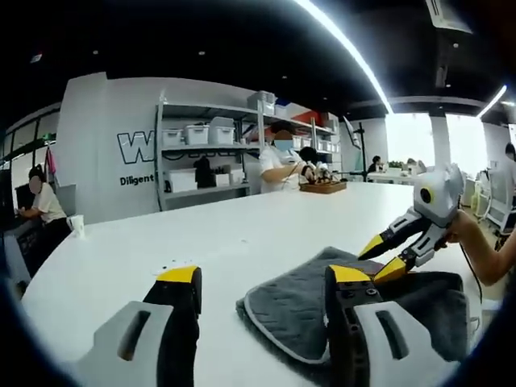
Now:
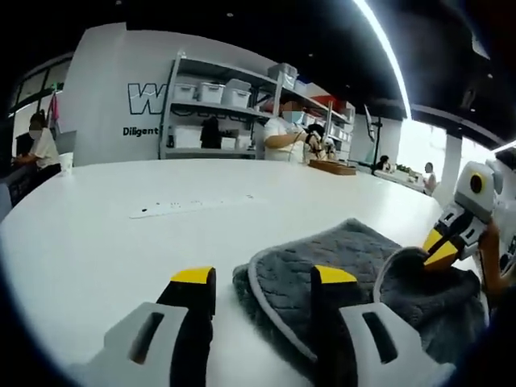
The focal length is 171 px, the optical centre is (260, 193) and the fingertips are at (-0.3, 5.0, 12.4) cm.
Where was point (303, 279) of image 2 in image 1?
[282, 304]
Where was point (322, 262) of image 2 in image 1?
[297, 290]
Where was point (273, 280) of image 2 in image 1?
[262, 307]
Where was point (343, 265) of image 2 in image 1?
[313, 289]
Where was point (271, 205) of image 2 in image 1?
[263, 245]
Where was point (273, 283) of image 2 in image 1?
[262, 309]
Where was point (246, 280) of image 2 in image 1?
[244, 309]
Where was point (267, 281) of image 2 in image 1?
[259, 310]
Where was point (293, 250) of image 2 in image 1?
[274, 284]
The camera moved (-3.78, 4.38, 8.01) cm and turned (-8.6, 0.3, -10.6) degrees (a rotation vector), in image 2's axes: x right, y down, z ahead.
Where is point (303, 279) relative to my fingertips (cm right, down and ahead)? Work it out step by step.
Same point in image 1: (282, 304)
Lens distortion: too large to triangulate
Estimated depth ≈ 14.1 cm
Right of the camera ≈ 4.0 cm
Down from the camera ≈ 8.0 cm
From the fingertips = (right, down, depth) − fingertips = (4.0, 8.0, 14.1) − (-0.3, 5.0, 12.4) = (4.3, 3.0, 1.7) cm
Between the fingers? no
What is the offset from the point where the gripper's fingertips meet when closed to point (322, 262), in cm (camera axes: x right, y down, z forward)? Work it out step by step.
Same point in image 1: (297, 290)
Lens distortion: too large to triangulate
Estimated depth ≈ 16.9 cm
Right of the camera ≈ 6.8 cm
Down from the camera ≈ 7.6 cm
From the fingertips = (right, down, depth) − fingertips = (6.8, 7.6, 16.9) − (-0.3, 5.0, 12.4) = (7.1, 2.6, 4.5) cm
Between the fingers? no
